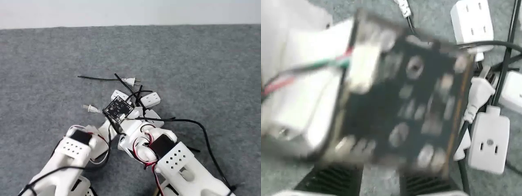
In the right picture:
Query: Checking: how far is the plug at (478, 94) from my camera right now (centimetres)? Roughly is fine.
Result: Roughly 18 centimetres
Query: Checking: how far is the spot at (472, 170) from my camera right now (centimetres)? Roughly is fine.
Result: Roughly 20 centimetres
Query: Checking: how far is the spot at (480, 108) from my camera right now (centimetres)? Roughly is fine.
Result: Roughly 19 centimetres
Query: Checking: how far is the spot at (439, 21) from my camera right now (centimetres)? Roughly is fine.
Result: Roughly 20 centimetres
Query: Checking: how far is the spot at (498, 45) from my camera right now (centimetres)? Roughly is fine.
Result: Roughly 20 centimetres
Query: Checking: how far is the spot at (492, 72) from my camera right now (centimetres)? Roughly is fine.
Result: Roughly 19 centimetres
